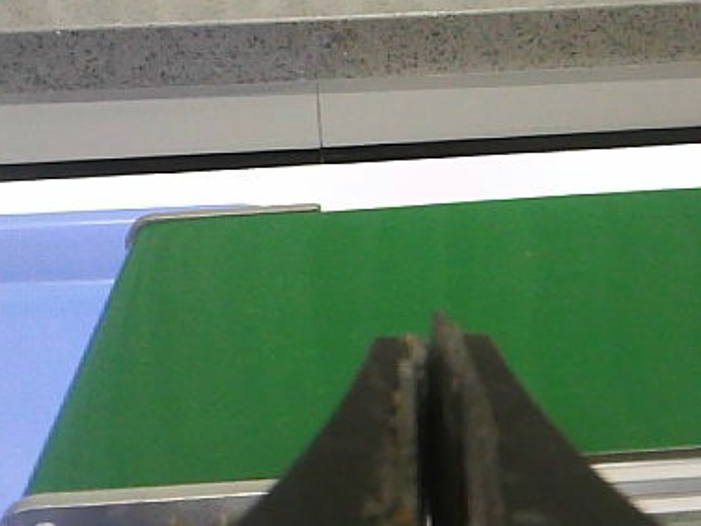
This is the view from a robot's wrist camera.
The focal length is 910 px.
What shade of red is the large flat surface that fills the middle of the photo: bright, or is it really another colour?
Green

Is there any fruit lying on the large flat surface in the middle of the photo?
No, the surface is empty.

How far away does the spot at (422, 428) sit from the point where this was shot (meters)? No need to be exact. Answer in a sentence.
The camera is 0.11 meters from the spot at (422, 428).

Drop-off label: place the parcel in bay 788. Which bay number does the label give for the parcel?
Bay 788

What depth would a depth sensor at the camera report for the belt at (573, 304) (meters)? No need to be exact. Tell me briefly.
Maybe 0.32 meters.

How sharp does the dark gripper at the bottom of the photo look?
Blurry and out of focus

